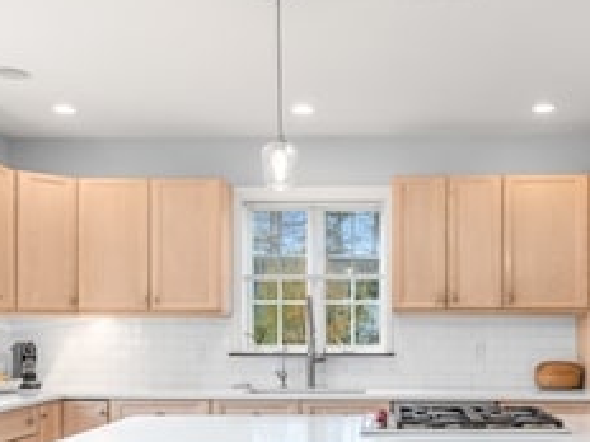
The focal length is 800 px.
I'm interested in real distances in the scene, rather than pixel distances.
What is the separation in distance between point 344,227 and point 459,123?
1.03 meters

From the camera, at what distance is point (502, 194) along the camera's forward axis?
4.95m

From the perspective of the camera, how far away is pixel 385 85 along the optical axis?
434 centimetres

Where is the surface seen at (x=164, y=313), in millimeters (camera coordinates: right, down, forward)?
(-821, 604, 5134)

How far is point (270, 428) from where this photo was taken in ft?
9.49

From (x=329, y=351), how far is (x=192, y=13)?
258 centimetres

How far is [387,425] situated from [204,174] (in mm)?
3122

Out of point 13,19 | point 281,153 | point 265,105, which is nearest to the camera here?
point 281,153

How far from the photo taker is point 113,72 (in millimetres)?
4263

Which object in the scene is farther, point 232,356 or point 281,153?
point 232,356

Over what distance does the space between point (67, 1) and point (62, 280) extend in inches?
86.2

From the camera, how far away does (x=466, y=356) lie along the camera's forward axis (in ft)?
17.0

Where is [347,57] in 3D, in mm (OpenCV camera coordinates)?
(257, -750, 3931)

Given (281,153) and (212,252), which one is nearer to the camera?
(281,153)

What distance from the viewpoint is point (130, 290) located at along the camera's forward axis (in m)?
5.14

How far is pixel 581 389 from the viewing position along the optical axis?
4763 mm

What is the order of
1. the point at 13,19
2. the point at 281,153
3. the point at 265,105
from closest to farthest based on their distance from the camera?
1. the point at 281,153
2. the point at 13,19
3. the point at 265,105

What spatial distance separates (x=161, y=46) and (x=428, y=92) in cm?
145

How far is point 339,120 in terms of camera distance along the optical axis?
16.6ft

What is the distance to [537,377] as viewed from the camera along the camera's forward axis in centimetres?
486

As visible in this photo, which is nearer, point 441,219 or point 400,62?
point 400,62

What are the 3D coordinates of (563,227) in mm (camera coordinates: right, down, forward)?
(1654, 47, 4878)

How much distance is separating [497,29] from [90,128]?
2.87 m
